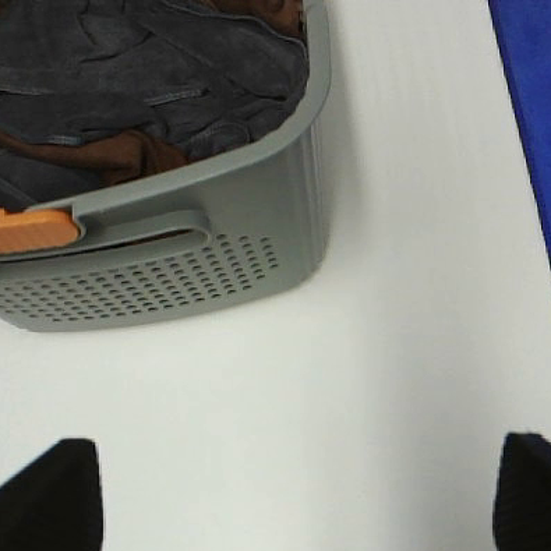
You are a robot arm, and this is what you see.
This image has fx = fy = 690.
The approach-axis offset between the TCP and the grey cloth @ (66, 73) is 40.4 centimetres.
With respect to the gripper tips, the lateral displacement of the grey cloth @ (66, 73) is 15.3 centimetres to the left.
